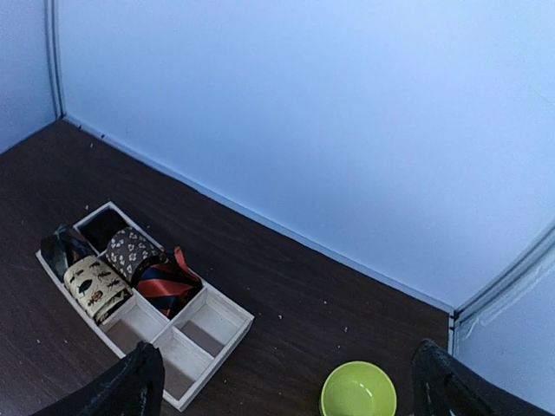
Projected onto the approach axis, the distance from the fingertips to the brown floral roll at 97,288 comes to 18 cm.
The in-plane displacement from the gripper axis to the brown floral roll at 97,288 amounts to 24 cm to the left and 13 cm down.
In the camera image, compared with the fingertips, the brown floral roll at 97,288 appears higher.
